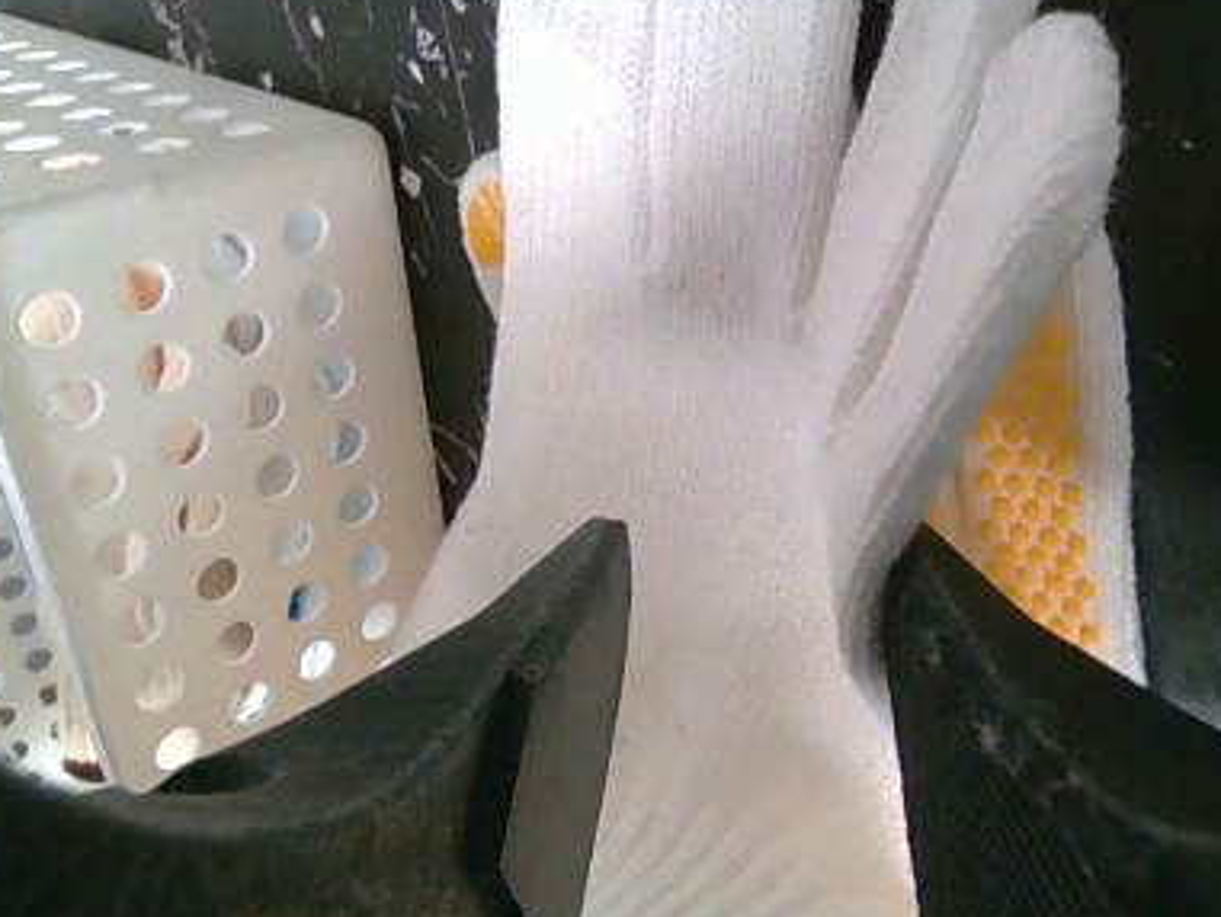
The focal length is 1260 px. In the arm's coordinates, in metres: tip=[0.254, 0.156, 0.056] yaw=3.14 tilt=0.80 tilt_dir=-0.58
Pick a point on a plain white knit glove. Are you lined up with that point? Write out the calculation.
Plain white knit glove: at (764, 315)
Where the gripper would land if it went straight down: (957, 418)
Gap right in the picture ≈ -0.024 m
Gap up in the picture ≈ 0.013 m
Picture right, in the arm's axes = (cos(yaw), sin(yaw)) = (cos(3.14), sin(3.14)) = (-1.000, 0.002)
Picture up, in the arm's axes = (-sin(yaw), cos(yaw)) = (-0.002, -1.000)
Move = gap right · picture right + gap up · picture up = -0.024 · (-1.000, 0.002) + 0.013 · (-0.002, -1.000) = (0.024, -0.013) m
Target = tip + move = (0.254, 0.156) + (0.024, -0.013) = (0.278, 0.143) m
Length of the move = √(0.024² + (-0.013)²) = 0.027 m
Lined up (within 0.02 m)? 0.027 ≥ 0.02, so no
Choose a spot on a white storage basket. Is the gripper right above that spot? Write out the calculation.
White storage basket: at (88, 412)
Where the gripper would land if it went straight down: (957, 418)
Gap right in the picture ≈ -0.117 m
Gap up in the picture ≈ -0.011 m
Picture right, in the arm's axes = (cos(yaw), sin(yaw)) = (cos(3.14), sin(3.14)) = (-1.000, 0.002)
Picture up, in the arm's axes = (-sin(yaw), cos(yaw)) = (-0.002, -1.000)
Move = gap right · picture right + gap up · picture up = -0.117 · (-1.000, 0.002) + (-0.011) · (-0.002, -1.000) = (0.117, 0.011) m
Target = tip + move = (0.254, 0.156) + (0.117, 0.011) = (0.371, 0.167) m
Length of the move = √(0.117² + 0.011²) = 0.118 m
Lined up (within 0.02 m)? 0.118 ≥ 0.02, so no
